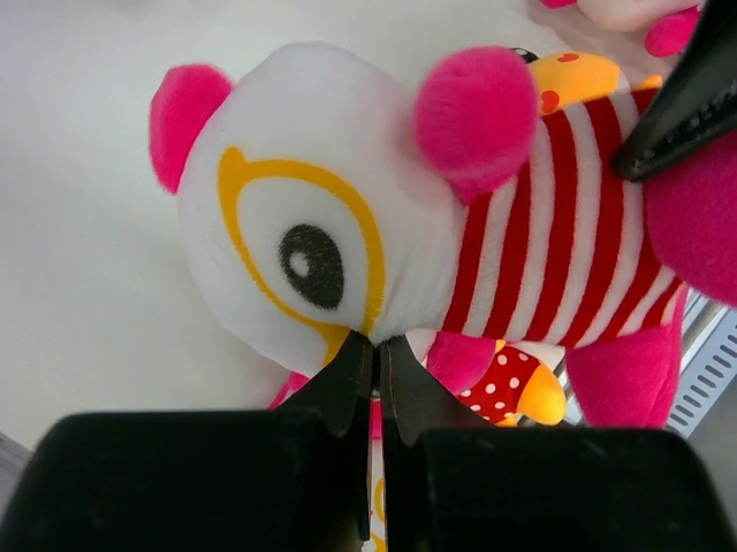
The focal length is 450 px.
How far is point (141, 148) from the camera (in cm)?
42.5
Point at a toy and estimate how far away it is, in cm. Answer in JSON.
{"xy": [347, 200], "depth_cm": 11.1}
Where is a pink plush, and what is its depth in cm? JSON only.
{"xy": [192, 91], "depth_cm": 13.1}
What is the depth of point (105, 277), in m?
0.439
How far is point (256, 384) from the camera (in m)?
0.437
